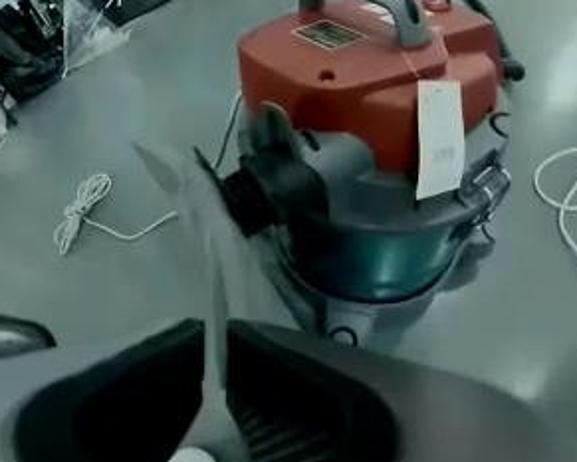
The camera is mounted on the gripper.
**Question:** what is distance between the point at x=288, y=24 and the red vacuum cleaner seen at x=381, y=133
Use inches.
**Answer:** ~6 inches

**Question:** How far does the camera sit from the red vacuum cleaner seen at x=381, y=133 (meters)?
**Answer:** ~0.21 meters

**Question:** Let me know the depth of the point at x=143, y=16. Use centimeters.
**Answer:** ~178 centimeters

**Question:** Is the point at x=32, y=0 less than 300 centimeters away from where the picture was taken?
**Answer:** yes

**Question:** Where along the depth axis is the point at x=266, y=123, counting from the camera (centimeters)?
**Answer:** ~21 centimeters

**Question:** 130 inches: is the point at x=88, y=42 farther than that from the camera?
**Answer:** no

